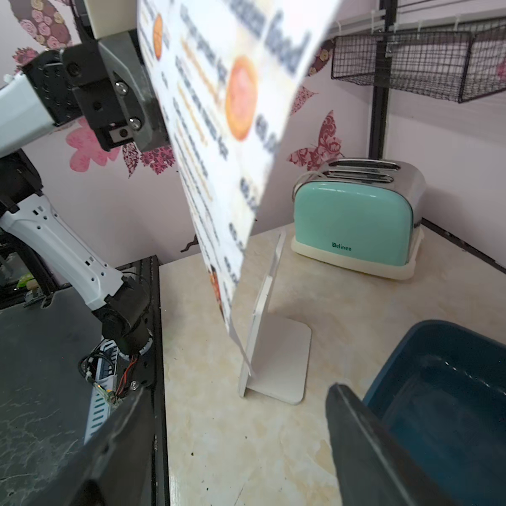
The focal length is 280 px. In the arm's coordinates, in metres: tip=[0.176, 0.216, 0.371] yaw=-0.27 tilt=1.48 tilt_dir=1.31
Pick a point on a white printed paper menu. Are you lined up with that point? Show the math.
White printed paper menu: at (228, 53)
Where the gripper would land, going straight down: below the picture
Error right in the picture ≈ 0.010 m
Error up in the picture ≈ 0.017 m
Picture right, in the arm's axes = (cos(yaw), sin(yaw)) = (cos(-0.27), sin(-0.27)) = (0.964, -0.267)
Picture up, in the arm's axes = (-sin(yaw), cos(yaw)) = (0.267, 0.964)
Move = error right · picture right + error up · picture up = 0.010 · (0.964, -0.267) + 0.017 · (0.267, 0.964) = (0.014, 0.014) m
New position = tip + move = (0.176, 0.216) + (0.014, 0.014) = (0.190, 0.230) m
Distance to move = √(0.014² + 0.014²) = 0.01980 m
Lined up (within 0.02 m)? 0.01980 < 0.02, so yes
